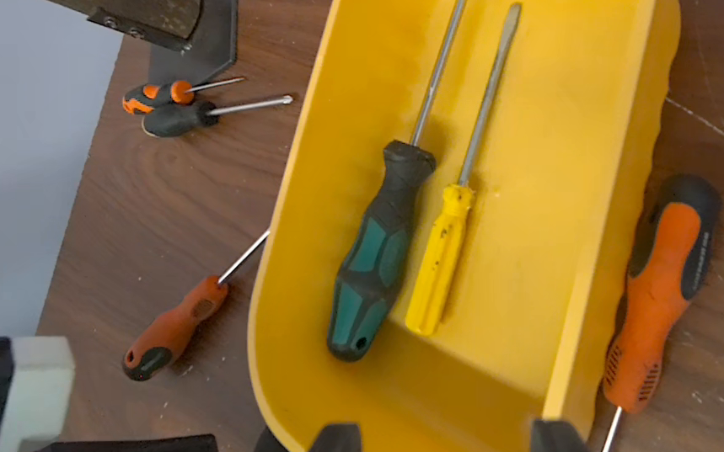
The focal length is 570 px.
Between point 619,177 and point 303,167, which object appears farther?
point 303,167

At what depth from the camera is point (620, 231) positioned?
0.646 ft

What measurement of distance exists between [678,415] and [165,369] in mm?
377

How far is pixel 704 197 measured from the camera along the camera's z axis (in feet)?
0.640

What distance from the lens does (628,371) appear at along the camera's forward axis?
21.3cm

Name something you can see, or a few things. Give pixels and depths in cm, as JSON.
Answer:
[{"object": "green-black screwdriver", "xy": [379, 255], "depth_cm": 29.2}]

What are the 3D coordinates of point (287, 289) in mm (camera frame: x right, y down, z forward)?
(-35, 28, 300)

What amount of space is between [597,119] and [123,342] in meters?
0.447

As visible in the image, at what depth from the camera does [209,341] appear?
0.442 metres

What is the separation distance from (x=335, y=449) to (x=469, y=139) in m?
0.223

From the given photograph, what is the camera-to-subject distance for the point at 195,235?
0.479 metres

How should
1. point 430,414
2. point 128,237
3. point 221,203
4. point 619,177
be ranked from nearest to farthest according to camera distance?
point 619,177 < point 430,414 < point 221,203 < point 128,237

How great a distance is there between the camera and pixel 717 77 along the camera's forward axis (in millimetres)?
213

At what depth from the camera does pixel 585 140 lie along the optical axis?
0.246 meters

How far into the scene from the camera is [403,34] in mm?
310

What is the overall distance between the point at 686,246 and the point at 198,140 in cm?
40.2

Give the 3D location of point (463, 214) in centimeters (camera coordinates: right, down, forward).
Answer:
(5.1, -0.6, 27.9)

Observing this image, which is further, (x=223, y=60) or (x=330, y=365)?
(x=223, y=60)
